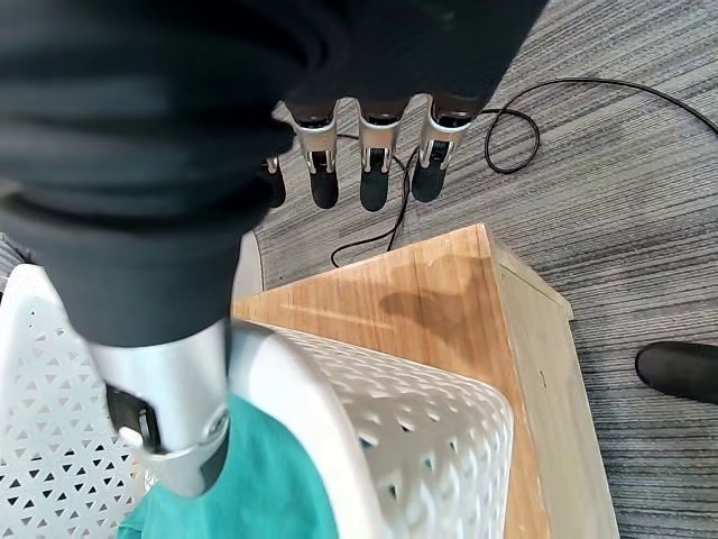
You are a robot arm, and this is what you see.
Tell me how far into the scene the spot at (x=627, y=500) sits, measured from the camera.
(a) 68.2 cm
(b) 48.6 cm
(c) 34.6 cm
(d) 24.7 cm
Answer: (b)
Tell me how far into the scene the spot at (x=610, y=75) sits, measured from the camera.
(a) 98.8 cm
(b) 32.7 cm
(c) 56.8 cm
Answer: (c)
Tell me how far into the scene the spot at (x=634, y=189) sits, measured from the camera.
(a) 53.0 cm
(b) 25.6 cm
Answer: (a)
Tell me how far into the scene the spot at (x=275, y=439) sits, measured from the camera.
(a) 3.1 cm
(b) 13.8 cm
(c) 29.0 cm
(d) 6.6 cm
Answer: (b)
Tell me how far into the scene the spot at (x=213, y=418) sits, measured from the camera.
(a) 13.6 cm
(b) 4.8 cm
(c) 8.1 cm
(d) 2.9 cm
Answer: (c)
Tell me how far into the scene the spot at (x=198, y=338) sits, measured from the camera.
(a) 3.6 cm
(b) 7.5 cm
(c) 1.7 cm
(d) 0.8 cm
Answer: (b)
